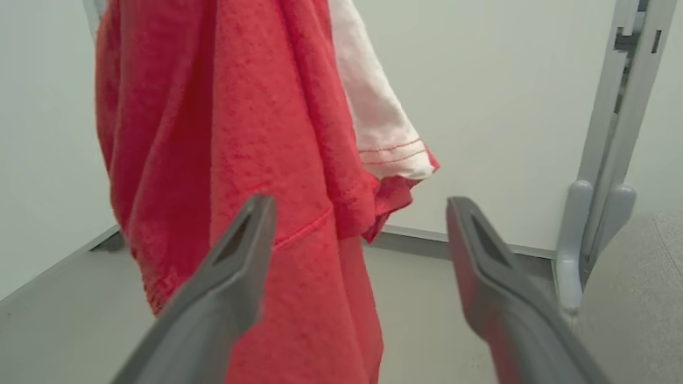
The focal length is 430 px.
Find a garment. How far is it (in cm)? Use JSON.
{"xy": [222, 102], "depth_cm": 13.5}
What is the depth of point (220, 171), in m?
0.136
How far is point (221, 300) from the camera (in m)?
0.081
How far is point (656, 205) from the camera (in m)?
0.733
